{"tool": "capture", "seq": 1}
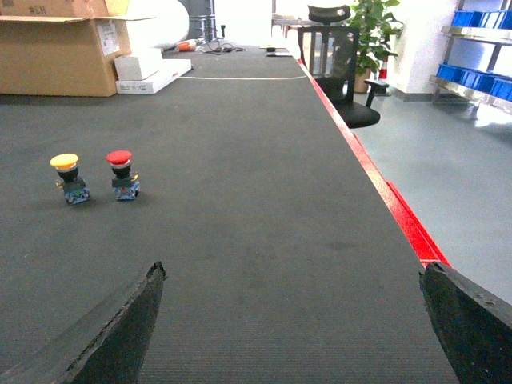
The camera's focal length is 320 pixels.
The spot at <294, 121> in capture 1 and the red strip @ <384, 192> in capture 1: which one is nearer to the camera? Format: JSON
{"answer": "red strip @ <384, 192> in capture 1"}
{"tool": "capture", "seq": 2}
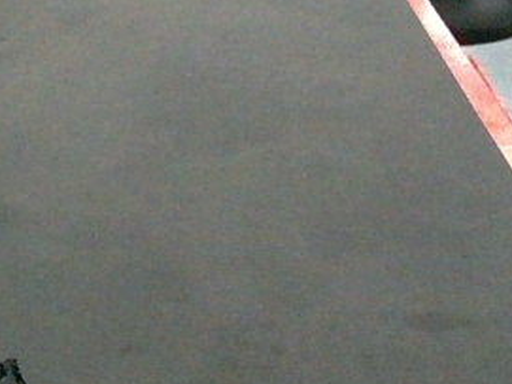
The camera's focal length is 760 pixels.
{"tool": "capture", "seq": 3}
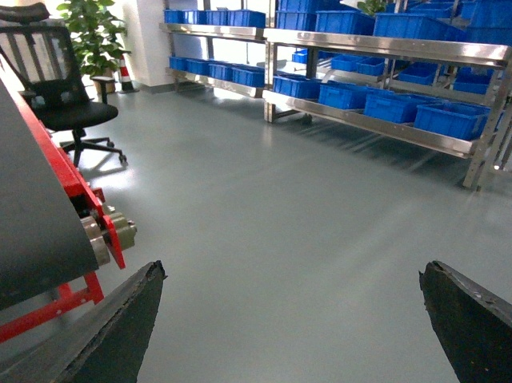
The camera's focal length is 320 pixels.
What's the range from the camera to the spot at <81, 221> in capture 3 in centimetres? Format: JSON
{"answer_cm": 50.6}
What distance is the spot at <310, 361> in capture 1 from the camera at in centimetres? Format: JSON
{"answer_cm": 30.8}
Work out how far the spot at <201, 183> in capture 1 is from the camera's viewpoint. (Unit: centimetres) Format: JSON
{"answer_cm": 60.0}
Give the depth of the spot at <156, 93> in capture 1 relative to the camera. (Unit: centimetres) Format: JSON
{"answer_cm": 119.5}
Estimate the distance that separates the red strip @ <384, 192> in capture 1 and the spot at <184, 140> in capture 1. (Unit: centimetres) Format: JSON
{"answer_cm": 48.3}
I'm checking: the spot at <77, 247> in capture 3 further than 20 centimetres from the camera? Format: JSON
{"answer": true}
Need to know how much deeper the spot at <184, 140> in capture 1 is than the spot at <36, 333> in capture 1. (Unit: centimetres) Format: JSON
{"answer_cm": 46.7}
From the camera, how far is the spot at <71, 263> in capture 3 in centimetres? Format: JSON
{"answer_cm": 47.1}
